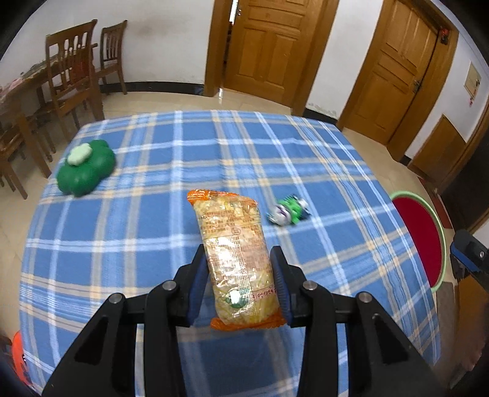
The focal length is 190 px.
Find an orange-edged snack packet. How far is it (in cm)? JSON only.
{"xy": [234, 244], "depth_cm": 11.2}
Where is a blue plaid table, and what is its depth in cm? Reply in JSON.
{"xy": [153, 232], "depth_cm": 16.6}
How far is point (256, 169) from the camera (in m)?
0.24
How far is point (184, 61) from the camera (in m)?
1.36
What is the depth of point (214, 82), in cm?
155.5
